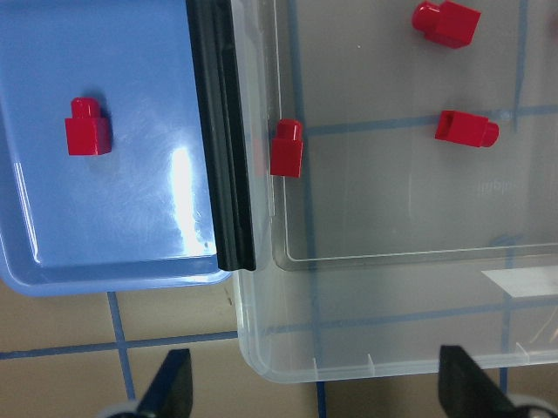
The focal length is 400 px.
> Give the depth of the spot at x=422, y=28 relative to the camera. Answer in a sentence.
The spot at x=422, y=28 sits 402 mm from the camera.
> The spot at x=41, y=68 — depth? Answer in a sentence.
The distance from the camera to the spot at x=41, y=68 is 418 mm.
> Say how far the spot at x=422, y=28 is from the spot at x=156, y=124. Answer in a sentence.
The direct distance between the spot at x=422, y=28 and the spot at x=156, y=124 works out to 291 mm.
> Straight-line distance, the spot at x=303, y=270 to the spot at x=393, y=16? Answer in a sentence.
A string stretched from the spot at x=303, y=270 to the spot at x=393, y=16 would measure 292 mm.
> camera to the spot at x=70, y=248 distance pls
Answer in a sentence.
Looking through the camera, the spot at x=70, y=248 is about 463 mm away.
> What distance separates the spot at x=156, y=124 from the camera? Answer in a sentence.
The distance from the camera to the spot at x=156, y=124 is 435 mm.
